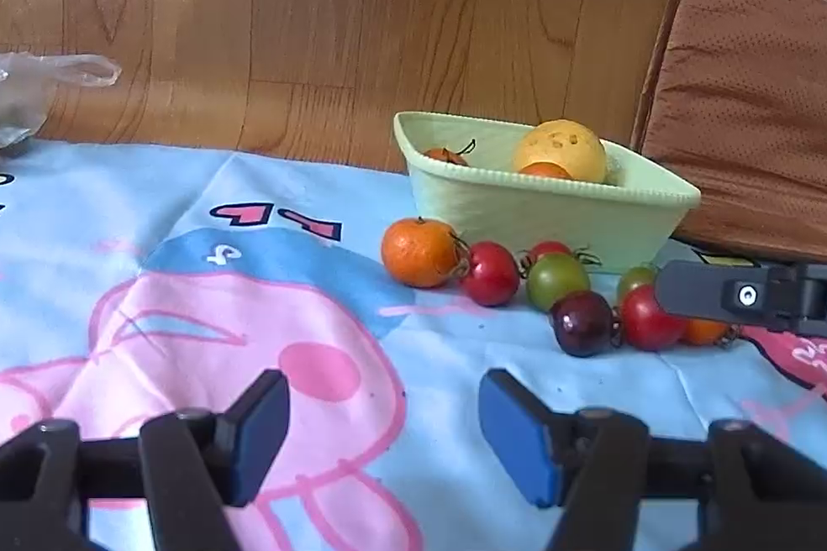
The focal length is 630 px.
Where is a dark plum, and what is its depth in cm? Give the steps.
Location: (582, 323)
Edge pixels: (575, 292), (595, 355)
Span in the image = √((595 - 575)² + (355 - 292)²) = 66 px
Real span ≈ 2.8 cm
Distance = focal length · real span / span in the image = 630 · 2.8 / 66 = 26.7 cm
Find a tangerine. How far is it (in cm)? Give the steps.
Location: (421, 252)
Edge pixels: (380, 253), (458, 253)
Span in the image = 458 - 380 = 78 px
Real span ≈ 3.7 cm
Distance = focal length · real span / span in the image = 630 · 3.7 / 78 = 29.9 cm
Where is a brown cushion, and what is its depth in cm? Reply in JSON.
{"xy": [791, 130], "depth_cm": 50.0}
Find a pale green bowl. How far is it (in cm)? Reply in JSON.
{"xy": [547, 206], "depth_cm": 30.9}
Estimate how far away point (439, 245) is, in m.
0.286
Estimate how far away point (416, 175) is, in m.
0.323
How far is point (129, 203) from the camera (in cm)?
34.3
